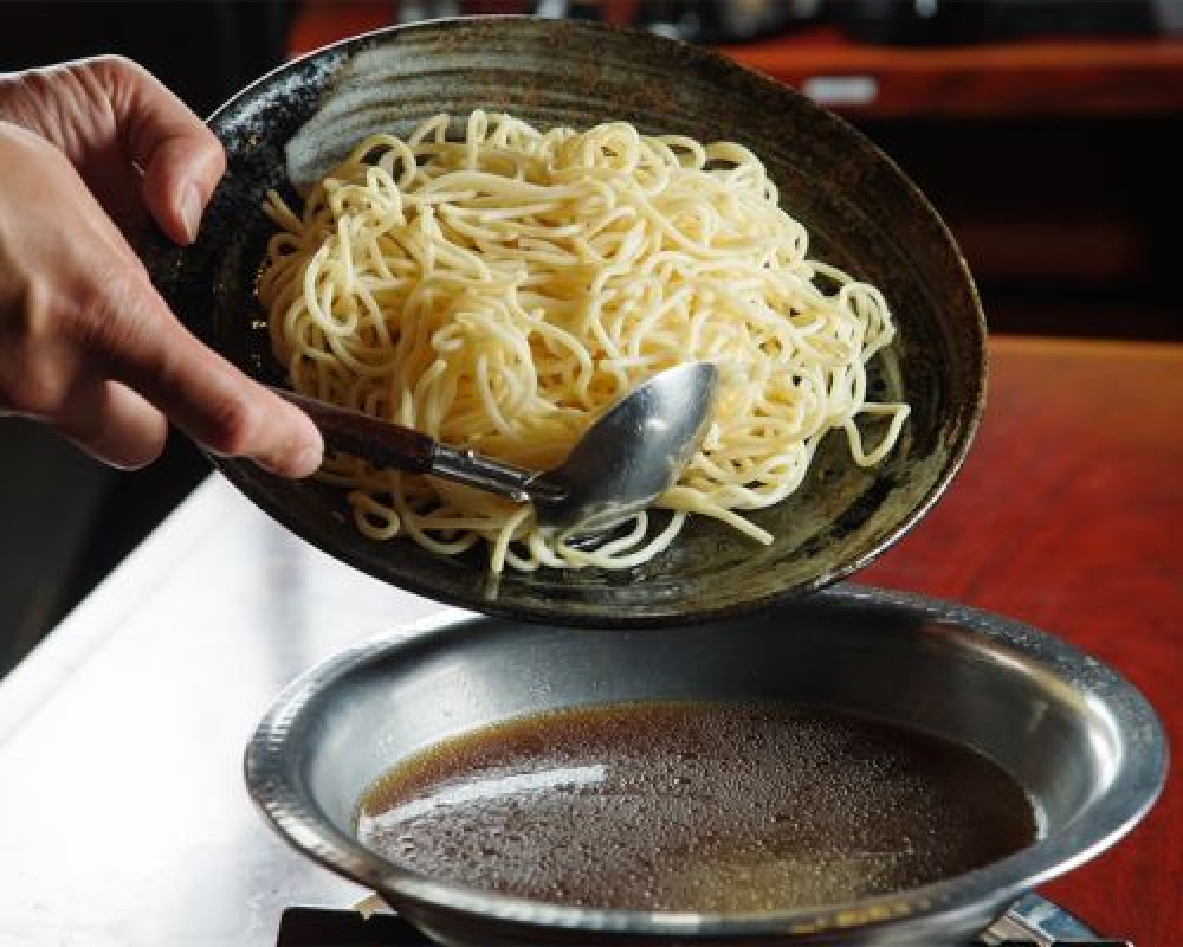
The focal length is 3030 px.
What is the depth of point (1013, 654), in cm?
71.8
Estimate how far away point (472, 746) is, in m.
0.736
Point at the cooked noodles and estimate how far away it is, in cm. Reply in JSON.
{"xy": [566, 320], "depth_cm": 85.9}
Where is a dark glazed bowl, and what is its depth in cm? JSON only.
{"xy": [656, 102], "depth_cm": 92.0}
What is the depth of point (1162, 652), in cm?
92.9
